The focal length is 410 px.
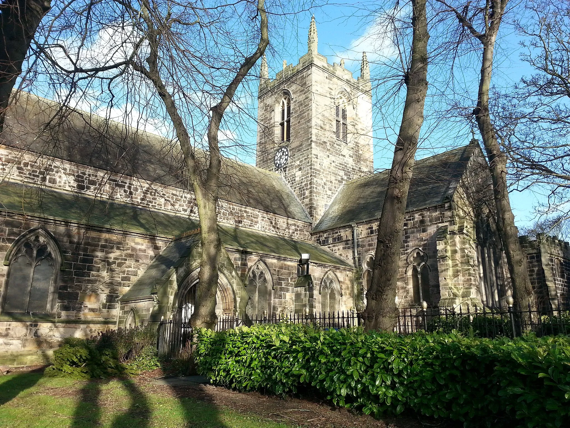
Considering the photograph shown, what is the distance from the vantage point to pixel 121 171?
55.4 ft

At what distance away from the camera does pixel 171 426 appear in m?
5.65

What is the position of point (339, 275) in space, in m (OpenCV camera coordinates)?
(2.65, 3.00, 20.11)

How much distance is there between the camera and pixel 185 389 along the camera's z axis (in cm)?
819

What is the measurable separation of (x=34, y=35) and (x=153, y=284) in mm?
8974

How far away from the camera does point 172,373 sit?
10102 millimetres

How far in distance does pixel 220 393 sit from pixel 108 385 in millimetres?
2500

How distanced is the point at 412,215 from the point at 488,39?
8833mm

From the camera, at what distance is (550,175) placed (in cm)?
1078

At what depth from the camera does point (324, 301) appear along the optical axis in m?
19.5

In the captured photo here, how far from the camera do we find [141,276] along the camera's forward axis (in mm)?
14617

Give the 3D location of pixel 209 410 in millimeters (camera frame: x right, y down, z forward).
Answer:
(-1184, 3082, 6441)

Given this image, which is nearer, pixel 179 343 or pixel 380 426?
pixel 380 426

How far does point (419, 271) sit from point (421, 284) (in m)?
0.62

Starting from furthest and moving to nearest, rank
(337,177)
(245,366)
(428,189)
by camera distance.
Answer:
(337,177) → (428,189) → (245,366)

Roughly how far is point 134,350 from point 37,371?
254cm

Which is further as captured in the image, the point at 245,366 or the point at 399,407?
the point at 245,366

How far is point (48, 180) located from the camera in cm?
1535

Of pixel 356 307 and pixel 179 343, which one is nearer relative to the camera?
pixel 179 343

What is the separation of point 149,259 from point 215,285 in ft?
19.6

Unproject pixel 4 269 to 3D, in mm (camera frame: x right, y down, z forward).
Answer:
(-8127, 1595, 11922)

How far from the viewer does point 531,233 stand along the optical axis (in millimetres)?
23438

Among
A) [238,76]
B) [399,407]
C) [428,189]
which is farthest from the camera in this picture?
[428,189]
